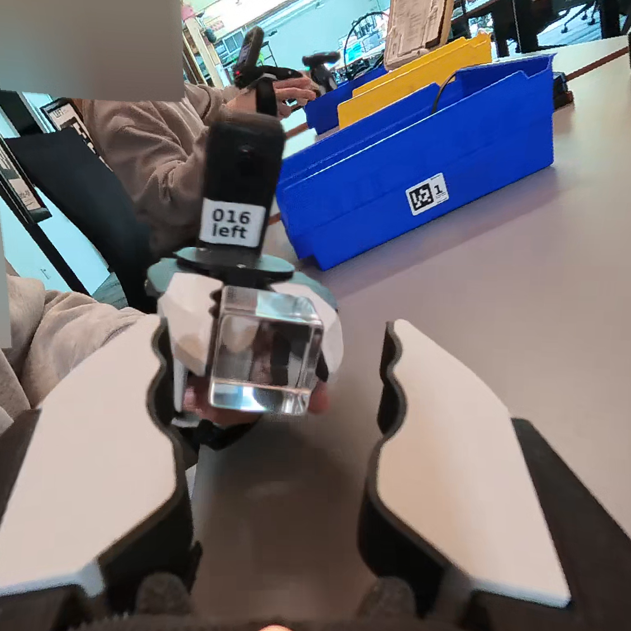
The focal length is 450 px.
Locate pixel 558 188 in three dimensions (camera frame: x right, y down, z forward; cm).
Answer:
(22.3, -11.5, 45.4)

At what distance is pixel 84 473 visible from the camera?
7.2 centimetres

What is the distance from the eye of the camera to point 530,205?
445mm

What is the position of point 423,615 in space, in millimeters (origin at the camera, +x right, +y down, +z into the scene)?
(17, 48, 70)

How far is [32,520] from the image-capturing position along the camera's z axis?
63mm

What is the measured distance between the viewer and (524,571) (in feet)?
0.21

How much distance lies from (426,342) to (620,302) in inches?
8.82

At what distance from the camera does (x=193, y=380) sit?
0.817 feet

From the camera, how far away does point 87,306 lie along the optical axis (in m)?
0.42

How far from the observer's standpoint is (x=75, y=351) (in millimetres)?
373

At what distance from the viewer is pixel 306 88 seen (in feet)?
3.56

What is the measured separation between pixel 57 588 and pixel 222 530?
21.0 cm
